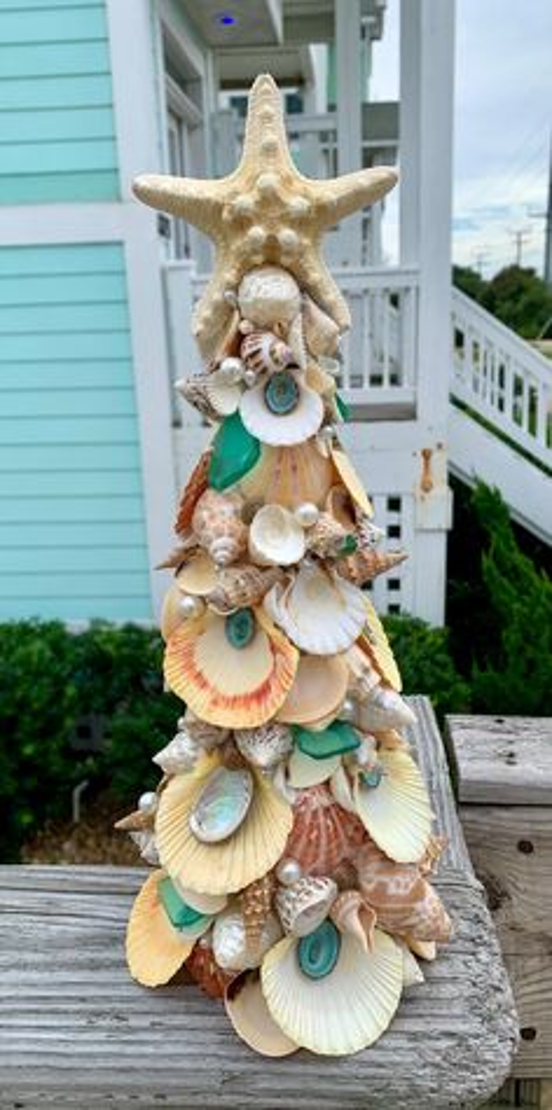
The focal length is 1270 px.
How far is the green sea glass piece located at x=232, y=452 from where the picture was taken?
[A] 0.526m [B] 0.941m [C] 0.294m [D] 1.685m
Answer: A
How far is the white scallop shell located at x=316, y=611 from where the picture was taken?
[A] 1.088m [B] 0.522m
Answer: B
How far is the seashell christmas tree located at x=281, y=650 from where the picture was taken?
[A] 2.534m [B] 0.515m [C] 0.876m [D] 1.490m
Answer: B
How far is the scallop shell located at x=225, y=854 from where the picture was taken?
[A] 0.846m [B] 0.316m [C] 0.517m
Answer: C
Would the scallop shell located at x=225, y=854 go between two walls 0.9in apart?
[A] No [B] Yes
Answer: A
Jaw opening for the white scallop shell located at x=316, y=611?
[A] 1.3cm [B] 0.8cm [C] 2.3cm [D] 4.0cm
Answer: D
